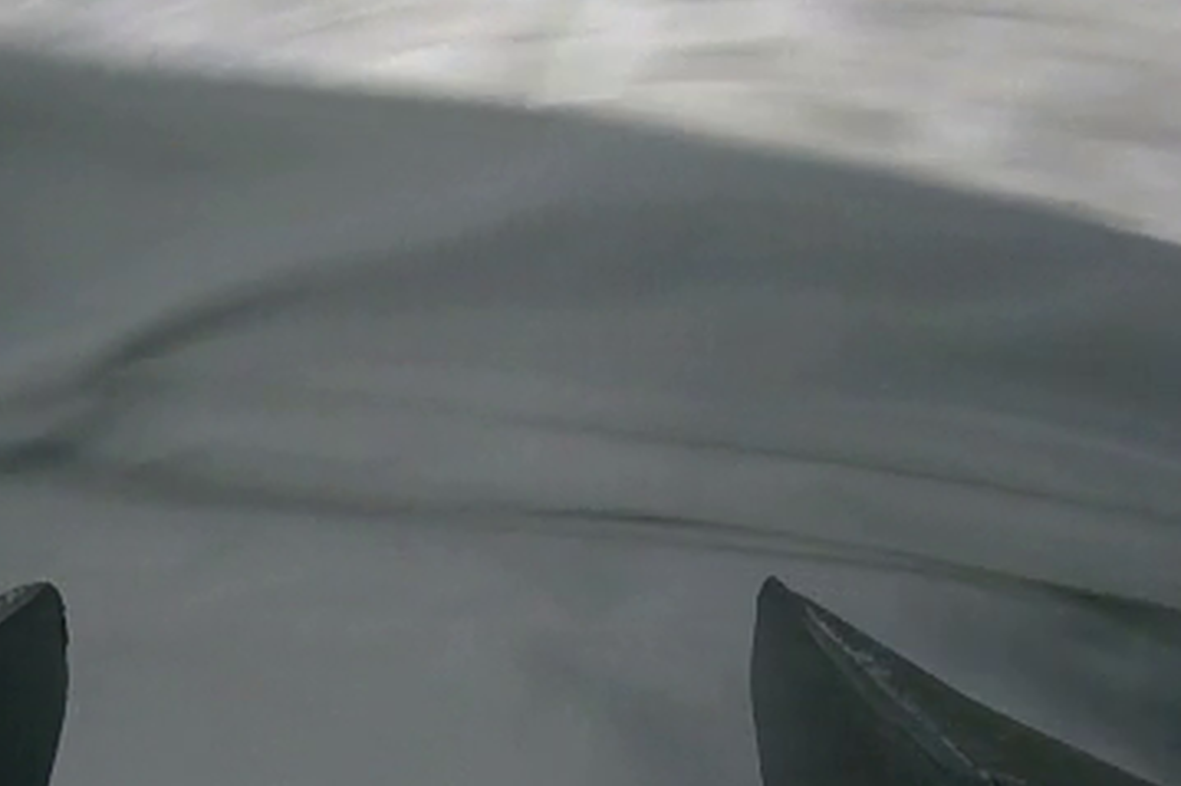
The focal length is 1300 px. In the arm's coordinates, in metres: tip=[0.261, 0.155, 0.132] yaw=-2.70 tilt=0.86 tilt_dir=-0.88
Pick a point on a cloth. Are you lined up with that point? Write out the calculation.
Cloth: pixel (409, 432)
Going straight down, the gripper lands at: (594, 514)
Gap right in the image ≈ -0.039 m
Gap up in the image ≈ 0.017 m
Image right, in the arm's axes = (cos(yaw), sin(yaw)) = (cos(-2.70), sin(-2.70)) = (-0.904, -0.427)
Image up, in the arm's axes = (-sin(yaw), cos(yaw)) = (0.427, -0.904)
Move = gap right × image right + gap up × image up = -0.039 × (-0.904, -0.427) + 0.017 × (0.427, -0.904) = (0.043, 0.001) m
Target = tip + move = (0.261, 0.155) + (0.043, 0.001) = (0.304, 0.156) m
Length of the move = √(0.043² + 0.001²) = 0.043 m
Lined up (within 0.02 m)? 0.043 ≥ 0.02, so no
